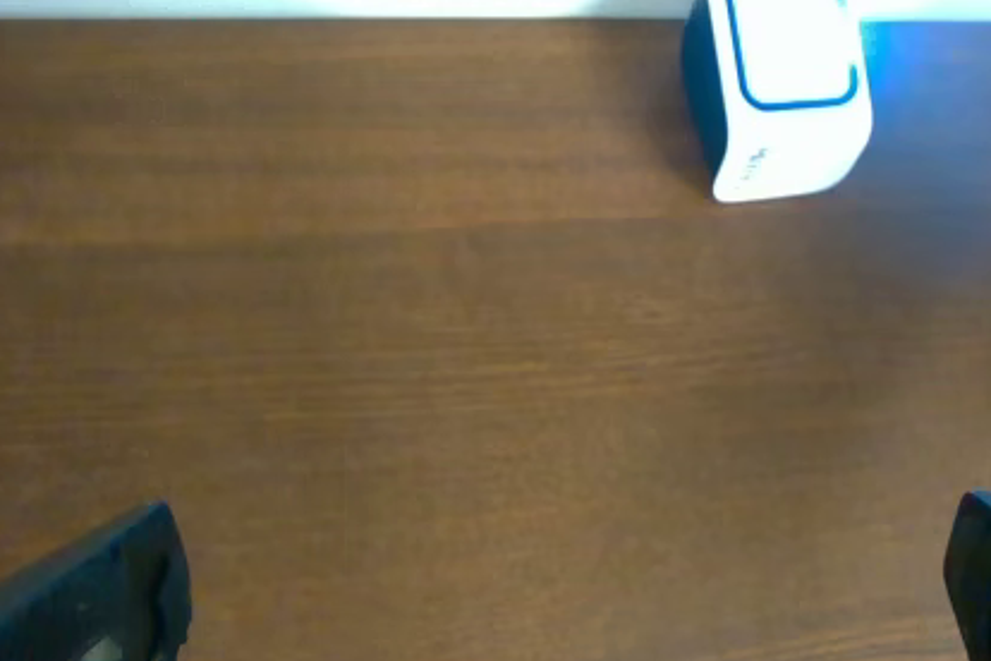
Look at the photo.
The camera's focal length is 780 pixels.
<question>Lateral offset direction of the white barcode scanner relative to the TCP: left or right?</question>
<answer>right</answer>
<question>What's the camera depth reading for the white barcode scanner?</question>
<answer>0.441 m</answer>
